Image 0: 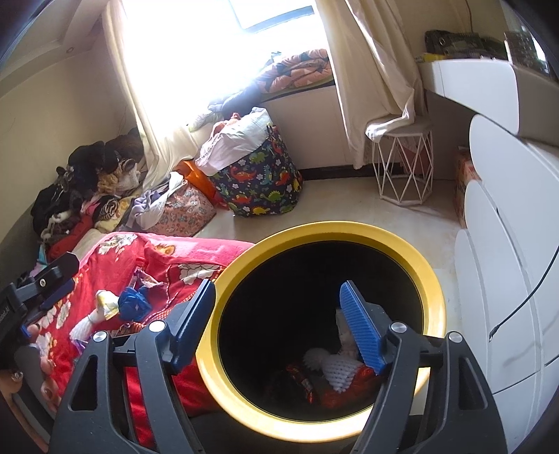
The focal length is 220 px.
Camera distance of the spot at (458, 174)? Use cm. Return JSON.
{"answer_cm": 75}
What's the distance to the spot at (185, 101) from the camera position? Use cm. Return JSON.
{"answer_cm": 159}
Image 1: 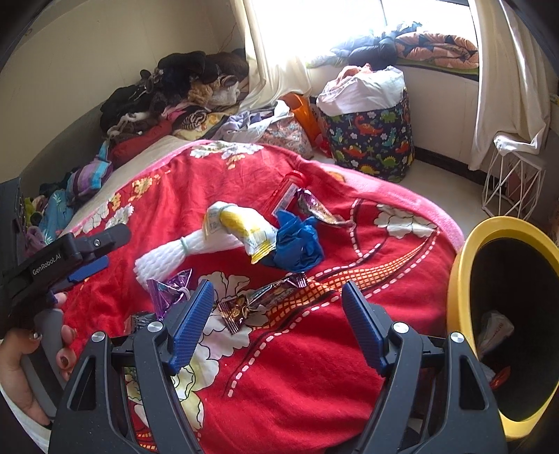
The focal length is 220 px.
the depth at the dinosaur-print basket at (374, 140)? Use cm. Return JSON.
{"answer_cm": 94}
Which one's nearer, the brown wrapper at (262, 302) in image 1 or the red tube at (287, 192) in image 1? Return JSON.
{"answer": "brown wrapper"}
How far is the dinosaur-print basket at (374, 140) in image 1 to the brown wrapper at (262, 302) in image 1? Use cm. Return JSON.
{"answer_cm": 104}
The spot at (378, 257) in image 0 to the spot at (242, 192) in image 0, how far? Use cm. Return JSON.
{"answer_cm": 107}
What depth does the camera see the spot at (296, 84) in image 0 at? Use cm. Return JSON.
{"answer_cm": 110}
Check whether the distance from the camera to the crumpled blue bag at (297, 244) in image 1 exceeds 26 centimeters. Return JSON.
{"answer": false}
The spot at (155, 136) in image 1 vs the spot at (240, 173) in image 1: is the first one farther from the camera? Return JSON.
{"answer": true}
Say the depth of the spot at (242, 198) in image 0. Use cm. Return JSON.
{"answer_cm": 127}
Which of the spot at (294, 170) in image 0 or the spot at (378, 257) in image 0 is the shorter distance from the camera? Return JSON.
{"answer": "spot at (378, 257) in image 0"}
